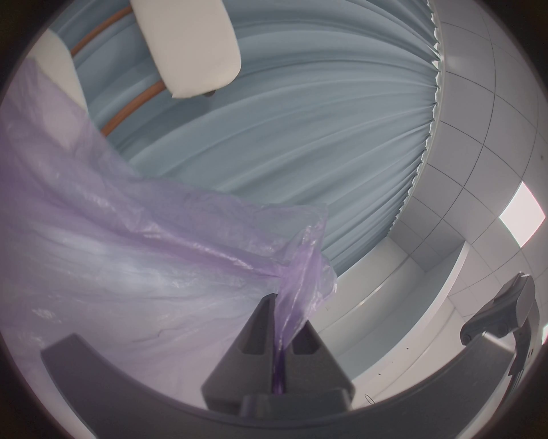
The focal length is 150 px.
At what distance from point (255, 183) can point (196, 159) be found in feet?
0.80

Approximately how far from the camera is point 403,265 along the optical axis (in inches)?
78.93

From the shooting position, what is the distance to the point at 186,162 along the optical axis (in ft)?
1.41

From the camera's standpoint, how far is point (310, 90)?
391 mm

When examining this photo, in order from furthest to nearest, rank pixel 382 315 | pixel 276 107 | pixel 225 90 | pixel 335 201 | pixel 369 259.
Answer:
pixel 369 259, pixel 382 315, pixel 335 201, pixel 276 107, pixel 225 90

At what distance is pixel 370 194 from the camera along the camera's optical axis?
1046mm

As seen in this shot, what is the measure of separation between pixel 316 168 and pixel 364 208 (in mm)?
777

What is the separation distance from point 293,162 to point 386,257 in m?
2.64

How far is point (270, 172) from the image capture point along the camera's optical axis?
0.59 m

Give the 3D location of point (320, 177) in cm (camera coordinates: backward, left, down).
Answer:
(-63.9, -21.0, -19.5)

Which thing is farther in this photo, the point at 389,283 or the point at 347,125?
the point at 389,283

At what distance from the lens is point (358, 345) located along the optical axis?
1.59 metres

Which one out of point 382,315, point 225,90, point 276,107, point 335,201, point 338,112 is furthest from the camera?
point 382,315

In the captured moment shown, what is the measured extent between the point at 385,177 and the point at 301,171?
35.73 inches

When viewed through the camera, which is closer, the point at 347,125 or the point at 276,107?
the point at 276,107

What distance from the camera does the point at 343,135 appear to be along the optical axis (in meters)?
0.59

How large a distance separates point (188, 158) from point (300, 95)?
0.42m

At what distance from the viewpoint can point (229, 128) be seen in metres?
0.40

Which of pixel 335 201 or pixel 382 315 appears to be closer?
pixel 335 201

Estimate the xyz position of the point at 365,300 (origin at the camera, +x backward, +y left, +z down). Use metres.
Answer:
(-1.954, -1.464, 1.289)

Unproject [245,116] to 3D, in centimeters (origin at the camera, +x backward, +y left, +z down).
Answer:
(-38.5, 8.5, -31.1)

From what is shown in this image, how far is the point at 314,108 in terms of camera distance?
0.46 meters

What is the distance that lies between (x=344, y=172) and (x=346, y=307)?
2206mm
